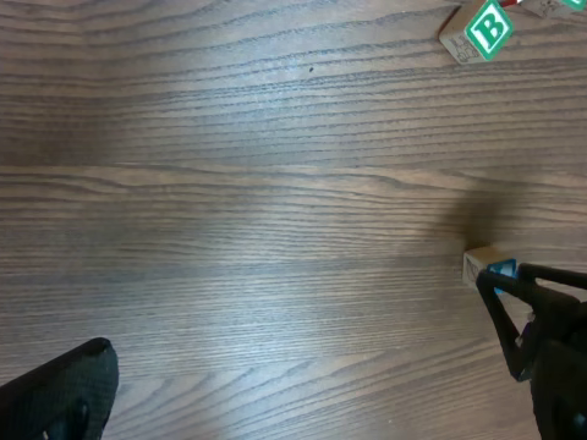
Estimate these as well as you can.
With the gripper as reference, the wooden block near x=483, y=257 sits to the right.
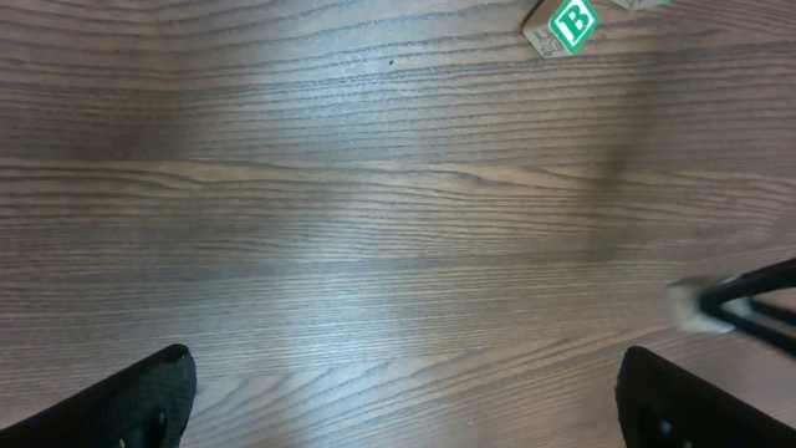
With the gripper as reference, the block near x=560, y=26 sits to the right.
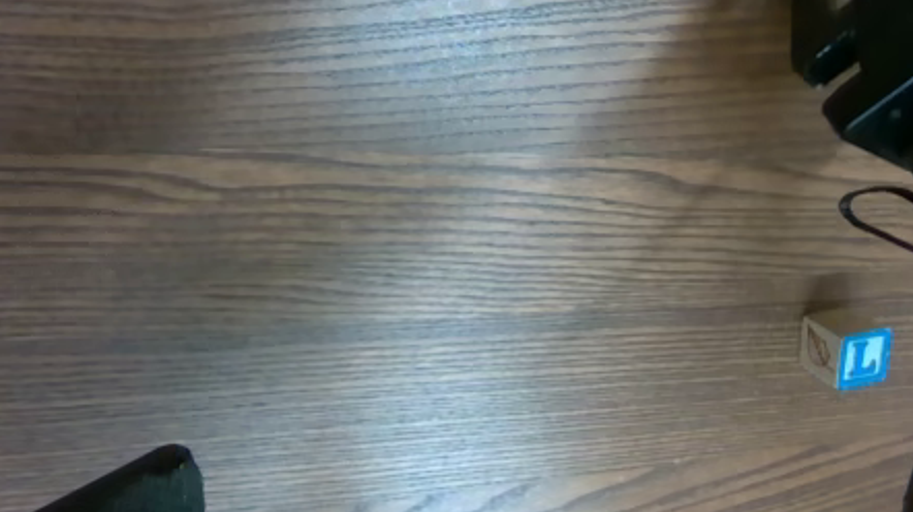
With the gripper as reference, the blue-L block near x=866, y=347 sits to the right.
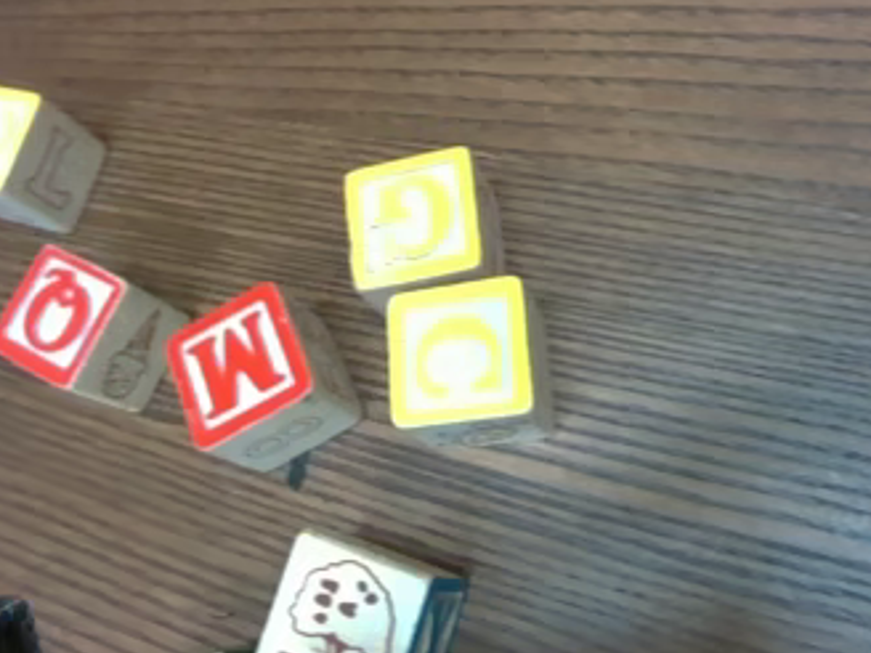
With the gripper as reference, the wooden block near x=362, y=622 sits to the left.
